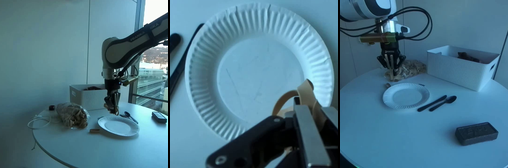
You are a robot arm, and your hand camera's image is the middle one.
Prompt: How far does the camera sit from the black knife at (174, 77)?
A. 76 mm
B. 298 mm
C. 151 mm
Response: B

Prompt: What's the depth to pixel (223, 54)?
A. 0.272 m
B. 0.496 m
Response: A

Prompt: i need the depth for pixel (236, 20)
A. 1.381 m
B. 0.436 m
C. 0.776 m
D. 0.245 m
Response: D

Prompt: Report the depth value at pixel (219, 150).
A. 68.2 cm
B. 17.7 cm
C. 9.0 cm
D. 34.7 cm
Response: C

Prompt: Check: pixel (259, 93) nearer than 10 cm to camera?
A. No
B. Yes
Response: A

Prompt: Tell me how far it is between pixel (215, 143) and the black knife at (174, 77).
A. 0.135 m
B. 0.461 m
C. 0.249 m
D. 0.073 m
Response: A

